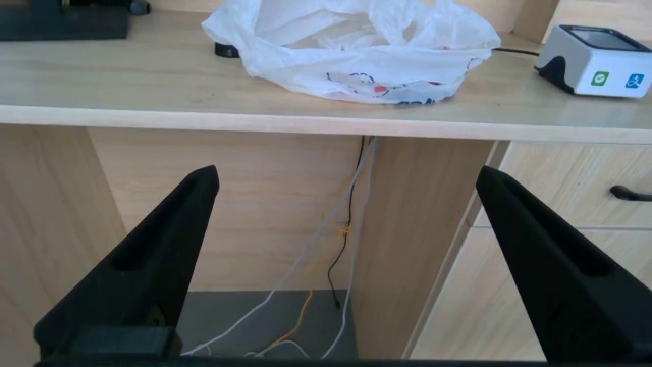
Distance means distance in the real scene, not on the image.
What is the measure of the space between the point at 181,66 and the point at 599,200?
591 millimetres

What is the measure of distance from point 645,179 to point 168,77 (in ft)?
2.030

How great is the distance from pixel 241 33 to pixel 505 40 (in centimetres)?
59.1

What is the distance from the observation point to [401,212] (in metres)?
0.679

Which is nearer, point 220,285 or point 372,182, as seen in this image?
point 372,182

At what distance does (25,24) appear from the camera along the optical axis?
48.5 cm

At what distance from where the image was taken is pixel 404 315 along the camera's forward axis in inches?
26.16

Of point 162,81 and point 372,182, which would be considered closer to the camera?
point 162,81

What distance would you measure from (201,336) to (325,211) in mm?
604

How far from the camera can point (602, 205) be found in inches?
17.88

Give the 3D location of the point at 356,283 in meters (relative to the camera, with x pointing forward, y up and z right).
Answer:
(1.096, -0.316, 0.105)

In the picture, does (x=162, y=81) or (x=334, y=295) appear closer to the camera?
(x=162, y=81)

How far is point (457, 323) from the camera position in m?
0.576

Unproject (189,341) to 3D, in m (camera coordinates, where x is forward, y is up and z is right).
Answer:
(1.103, -0.510, -0.448)

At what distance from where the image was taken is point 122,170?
2.945ft

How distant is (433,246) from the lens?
540 millimetres

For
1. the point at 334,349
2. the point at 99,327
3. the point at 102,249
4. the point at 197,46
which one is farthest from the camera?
the point at 334,349

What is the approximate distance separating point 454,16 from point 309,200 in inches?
26.08

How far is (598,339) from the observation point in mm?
72

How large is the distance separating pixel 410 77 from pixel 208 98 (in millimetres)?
224

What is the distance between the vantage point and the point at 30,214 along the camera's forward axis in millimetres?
672

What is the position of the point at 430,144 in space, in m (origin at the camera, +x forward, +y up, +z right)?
(0.555, 0.074, 0.178)

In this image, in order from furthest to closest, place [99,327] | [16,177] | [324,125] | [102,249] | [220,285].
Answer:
[220,285] > [102,249] > [16,177] > [324,125] > [99,327]
